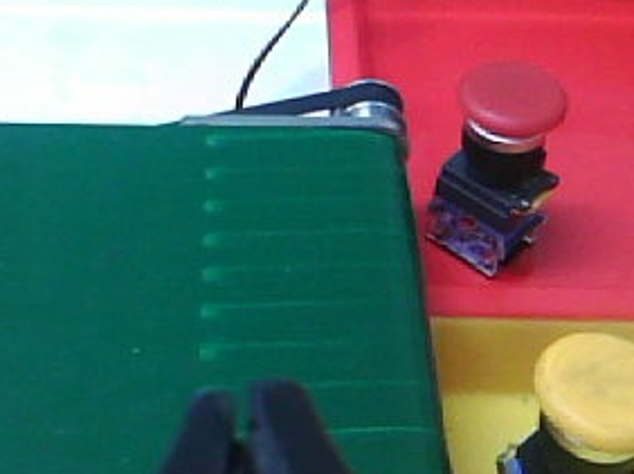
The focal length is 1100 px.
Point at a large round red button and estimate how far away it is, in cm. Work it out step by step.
Pixel: (515, 99)
Edges: (462, 101), (565, 101)
Size in pixels = 565 − 462 = 103 px
True size ≈ 3.5 cm
Distance from the camera = focal length × true size / size in pixels = 1100 × 3.5 / 103 = 37.4 cm
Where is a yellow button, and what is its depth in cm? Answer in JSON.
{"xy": [605, 392], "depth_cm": 29.4}
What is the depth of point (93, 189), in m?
0.361
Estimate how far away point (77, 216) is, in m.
0.352
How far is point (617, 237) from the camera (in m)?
0.440
